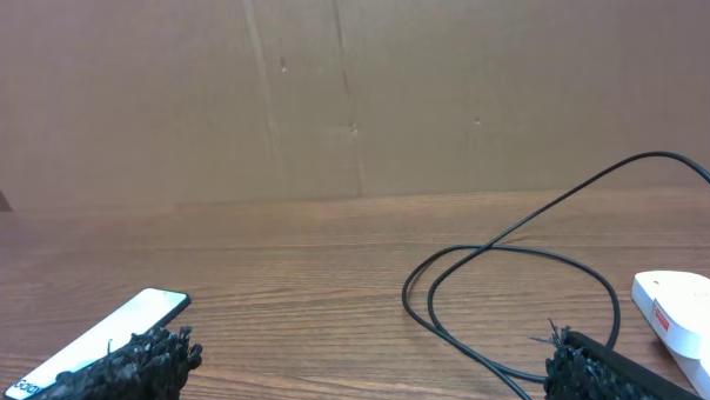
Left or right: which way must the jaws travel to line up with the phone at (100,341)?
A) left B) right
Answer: A) left
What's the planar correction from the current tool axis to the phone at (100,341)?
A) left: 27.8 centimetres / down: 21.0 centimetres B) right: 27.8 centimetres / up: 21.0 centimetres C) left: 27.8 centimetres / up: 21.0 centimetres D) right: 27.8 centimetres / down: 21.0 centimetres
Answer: A) left: 27.8 centimetres / down: 21.0 centimetres
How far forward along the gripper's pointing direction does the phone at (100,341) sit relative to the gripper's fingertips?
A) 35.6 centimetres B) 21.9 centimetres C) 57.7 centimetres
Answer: B) 21.9 centimetres
